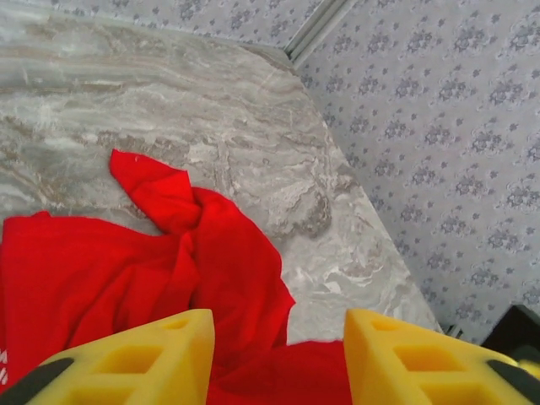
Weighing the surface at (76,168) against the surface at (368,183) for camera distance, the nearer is the surface at (76,168).
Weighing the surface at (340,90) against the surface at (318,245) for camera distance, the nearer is the surface at (318,245).
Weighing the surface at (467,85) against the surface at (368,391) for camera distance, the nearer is the surface at (368,391).
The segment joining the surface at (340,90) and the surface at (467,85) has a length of 0.27m.
